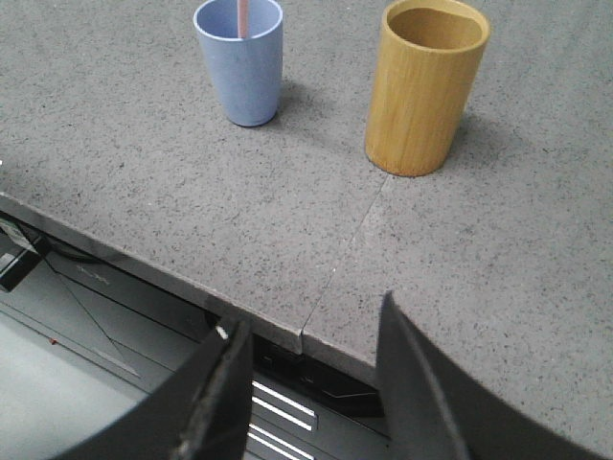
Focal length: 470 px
If the bamboo cylinder near column 418, row 128 and the blue cup were both pushed rightward across the camera's view, which of the bamboo cylinder near column 418, row 128 or the blue cup would be in the lead?
the bamboo cylinder
If a robot asked for the leftmost of the bamboo cylinder near column 418, row 128 and the blue cup picked the bamboo cylinder near column 418, row 128, did it make a mistake?
yes
